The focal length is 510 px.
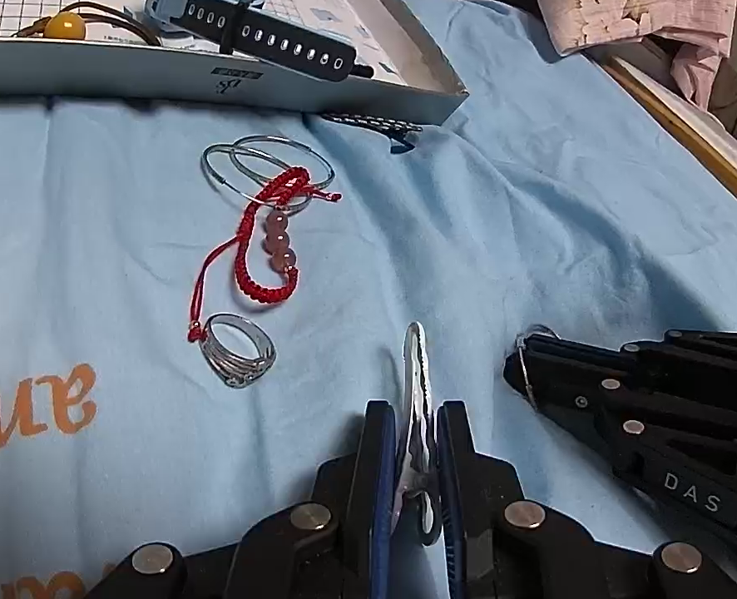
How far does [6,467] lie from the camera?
0.079 m

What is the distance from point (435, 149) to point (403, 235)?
0.089m

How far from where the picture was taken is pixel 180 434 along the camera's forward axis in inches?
4.06

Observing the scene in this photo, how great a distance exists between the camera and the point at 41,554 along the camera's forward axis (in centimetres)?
7.2

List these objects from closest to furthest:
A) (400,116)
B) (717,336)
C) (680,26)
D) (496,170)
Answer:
1. (717,336)
2. (496,170)
3. (400,116)
4. (680,26)

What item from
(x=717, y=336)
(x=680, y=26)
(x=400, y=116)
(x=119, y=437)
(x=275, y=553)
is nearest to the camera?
(x=275, y=553)

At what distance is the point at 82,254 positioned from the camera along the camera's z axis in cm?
12.6

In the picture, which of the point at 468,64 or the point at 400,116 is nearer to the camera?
the point at 400,116

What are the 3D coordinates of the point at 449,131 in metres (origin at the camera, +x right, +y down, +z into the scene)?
(0.047, -0.098, 0.287)

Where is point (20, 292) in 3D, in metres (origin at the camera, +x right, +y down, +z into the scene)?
(-0.089, -0.001, 0.108)

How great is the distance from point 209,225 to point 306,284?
1.47 inches

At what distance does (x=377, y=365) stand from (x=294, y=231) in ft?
0.192

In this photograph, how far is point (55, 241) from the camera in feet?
0.409

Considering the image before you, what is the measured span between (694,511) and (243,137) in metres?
0.216

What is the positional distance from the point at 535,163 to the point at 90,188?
243mm

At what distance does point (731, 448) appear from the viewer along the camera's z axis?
0.121m

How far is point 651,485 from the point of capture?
13.1 centimetres

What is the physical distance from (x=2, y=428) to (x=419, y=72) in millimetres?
325

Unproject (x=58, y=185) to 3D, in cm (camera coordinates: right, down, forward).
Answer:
(-10.0, -3.5, 14.0)

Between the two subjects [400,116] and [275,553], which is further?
[400,116]

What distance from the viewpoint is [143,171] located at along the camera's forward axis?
6.40 inches

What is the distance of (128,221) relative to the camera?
0.143 m

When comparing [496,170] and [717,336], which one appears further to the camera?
[496,170]
